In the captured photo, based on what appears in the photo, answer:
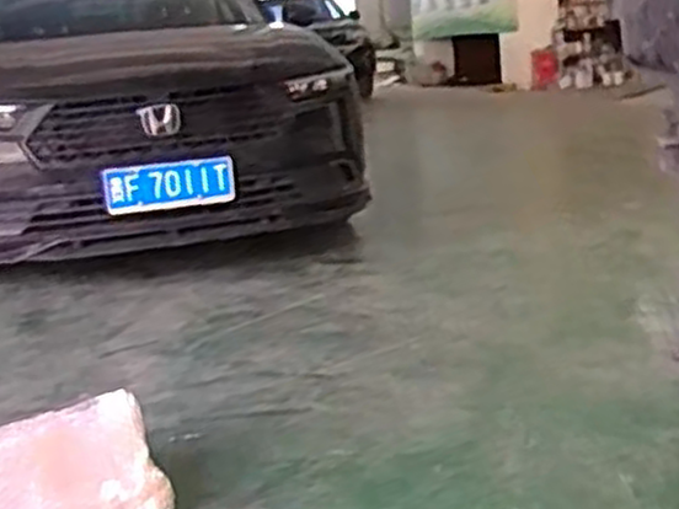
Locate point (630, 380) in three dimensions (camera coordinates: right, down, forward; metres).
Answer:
(0.715, 0.309, 2.321)

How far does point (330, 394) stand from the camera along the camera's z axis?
91.75 inches

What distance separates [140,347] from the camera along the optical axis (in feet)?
8.90

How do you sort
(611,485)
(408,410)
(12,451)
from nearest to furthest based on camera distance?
(12,451), (611,485), (408,410)

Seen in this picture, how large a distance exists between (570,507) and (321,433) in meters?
0.61

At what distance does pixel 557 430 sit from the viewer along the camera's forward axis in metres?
2.04

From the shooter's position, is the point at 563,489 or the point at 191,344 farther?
the point at 191,344

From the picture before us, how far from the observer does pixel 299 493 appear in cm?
182.6

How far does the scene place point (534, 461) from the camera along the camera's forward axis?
1.90 m

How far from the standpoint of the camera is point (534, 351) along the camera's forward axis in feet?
8.44

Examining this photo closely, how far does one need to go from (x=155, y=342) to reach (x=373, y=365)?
67.6 centimetres

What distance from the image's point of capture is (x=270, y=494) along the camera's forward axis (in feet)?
5.94

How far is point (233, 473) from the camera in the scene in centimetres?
190.1

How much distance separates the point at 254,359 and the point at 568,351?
86.9cm

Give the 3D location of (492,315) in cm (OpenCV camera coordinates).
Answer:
(47.3, 18.8, 290.6)

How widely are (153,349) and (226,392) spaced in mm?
418

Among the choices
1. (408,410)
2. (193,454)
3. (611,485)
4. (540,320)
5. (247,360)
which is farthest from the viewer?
(540,320)

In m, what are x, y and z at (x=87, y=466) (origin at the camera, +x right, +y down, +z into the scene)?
(-0.428, 0.360, 1.590)

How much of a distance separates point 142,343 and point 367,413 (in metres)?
0.86

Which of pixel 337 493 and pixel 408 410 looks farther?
pixel 408 410

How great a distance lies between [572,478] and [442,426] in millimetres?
389

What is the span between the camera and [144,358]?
8.554ft

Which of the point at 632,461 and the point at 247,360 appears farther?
the point at 247,360
